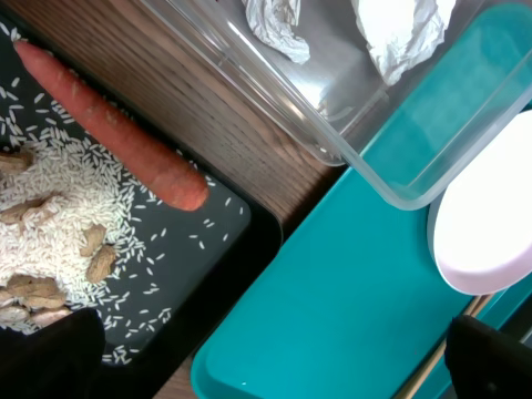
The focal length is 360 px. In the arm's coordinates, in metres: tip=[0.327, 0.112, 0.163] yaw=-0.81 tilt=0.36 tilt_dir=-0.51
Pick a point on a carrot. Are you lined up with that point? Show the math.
Carrot: at (157, 166)
Where the gripper would land: (196, 180)
Error right in the picture ≈ -0.021 m
Error up in the picture ≈ 0.009 m
Picture right, in the arm's axes = (cos(yaw), sin(yaw)) = (cos(-0.81), sin(-0.81)) = (0.689, -0.724)
Picture up, in the arm's axes = (-sin(yaw), cos(yaw)) = (0.724, 0.689)
Move = error right × picture right + error up × picture up = -0.021 × (0.689, -0.724) + 0.009 × (0.724, 0.689) = (-0.008, 0.021) m
Target = tip + move = (0.327, 0.112) + (-0.008, 0.021) = (0.319, 0.133) m
Distance to move = √((-0.008)² + 0.021²) = 0.022 m
Lined up (within 0.02 m)? 0.022 ≥ 0.02, so no
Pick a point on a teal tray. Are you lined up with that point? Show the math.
Teal tray: at (330, 331)
Where the gripper would land: (196, 180)
Error right in the picture ≈ 0.117 m
Error up in the picture ≈ -0.170 m
Picture right, in the arm's axes = (cos(yaw), sin(yaw)) = (cos(-0.81), sin(-0.81)) = (0.689, -0.724)
Picture up, in the arm's axes = (-sin(yaw), cos(yaw)) = (0.724, 0.689)
Move = error right × picture right + error up × picture up = 0.117 × (0.689, -0.724) + (-0.170) × (0.724, 0.689) = (-0.042, -0.202) m
Target = tip + move = (0.327, 0.112) + (-0.042, -0.202) = (0.285, -0.090) m
Distance to move = √((-0.042)² + (-0.202)²) = 0.206 m
Lined up (within 0.02 m)? 0.206 ≥ 0.02, so no
